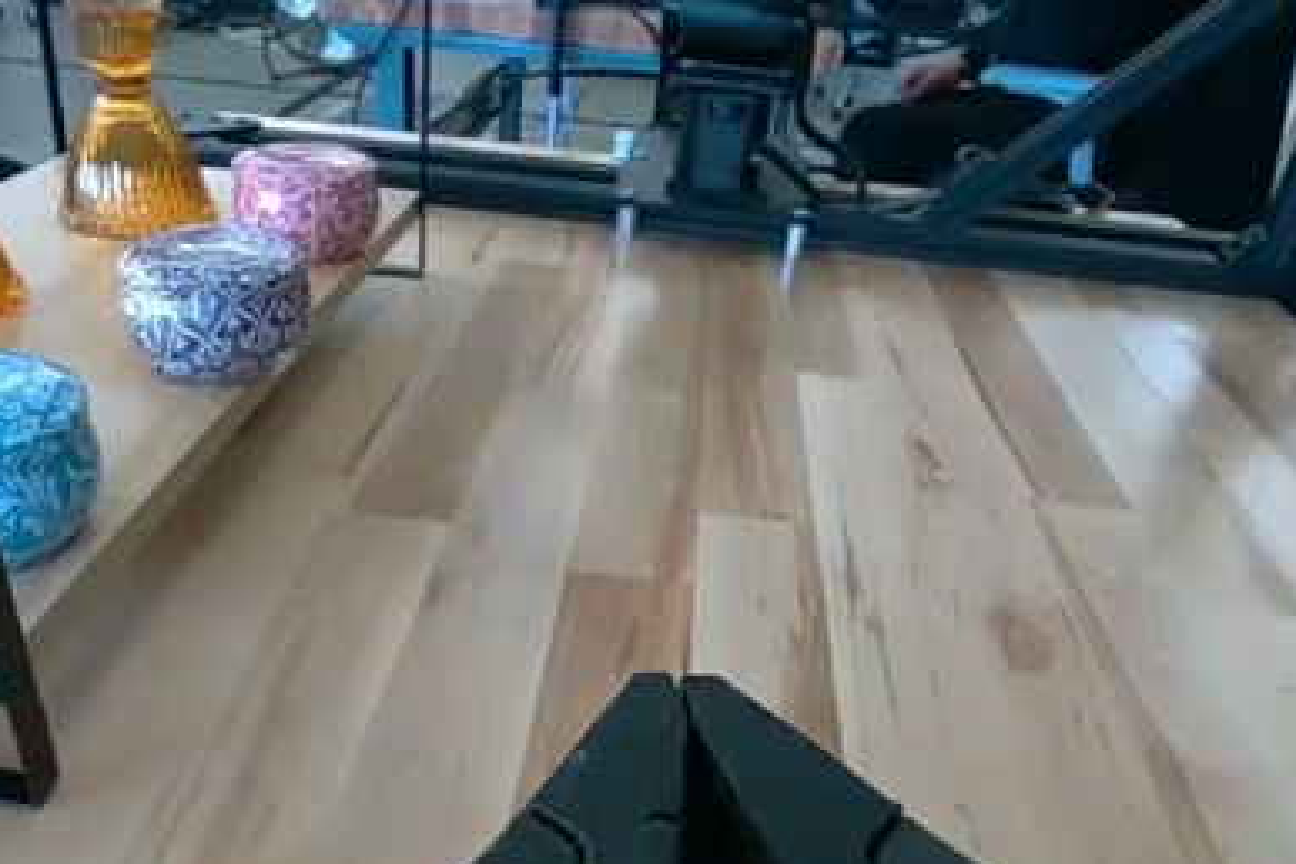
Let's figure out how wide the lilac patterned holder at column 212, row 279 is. Roughly 0.060 meters.
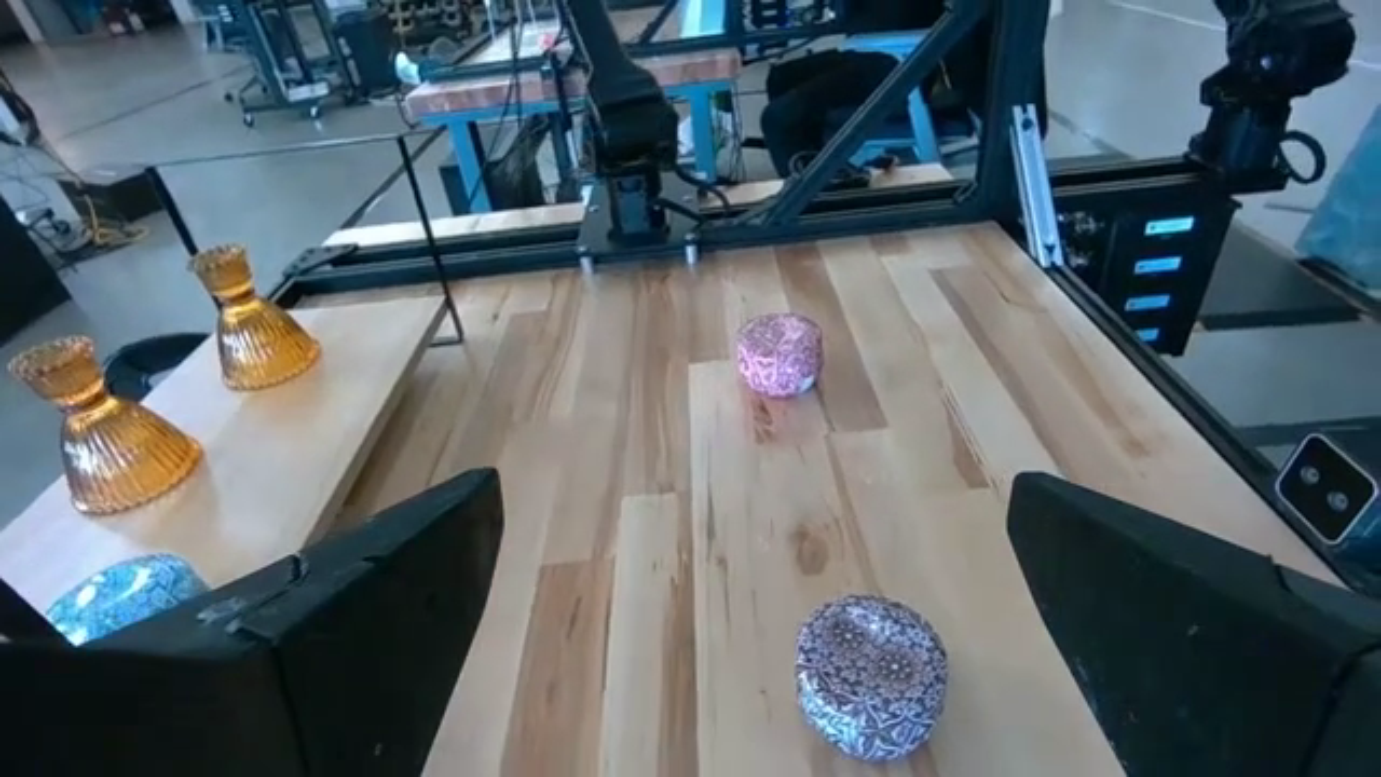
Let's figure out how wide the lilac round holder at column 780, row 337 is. Roughly 0.058 meters.
